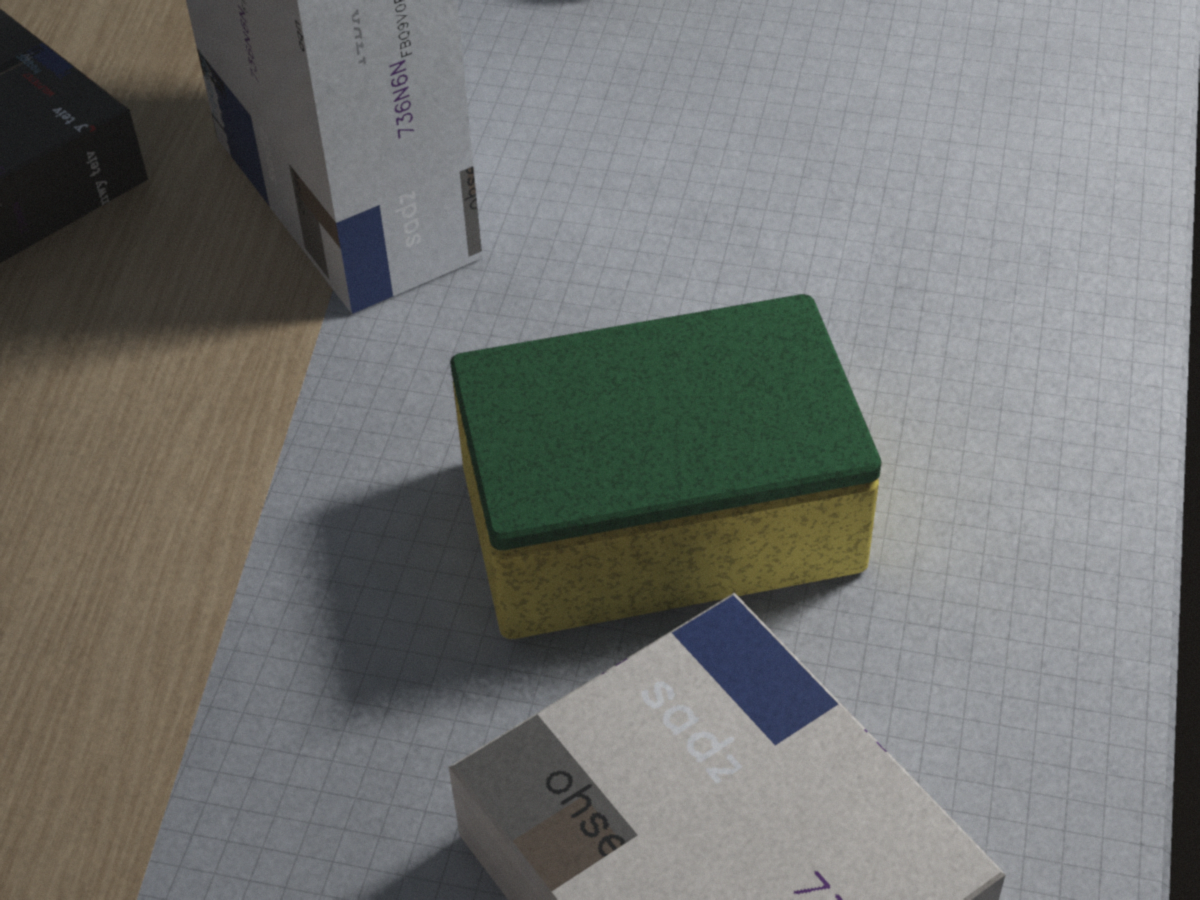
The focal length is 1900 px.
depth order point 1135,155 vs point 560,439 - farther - point 1135,155
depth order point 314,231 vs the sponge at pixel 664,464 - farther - point 314,231
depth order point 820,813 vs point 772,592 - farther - point 772,592
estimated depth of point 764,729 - 39.8 centimeters
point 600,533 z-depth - 42.8 centimeters
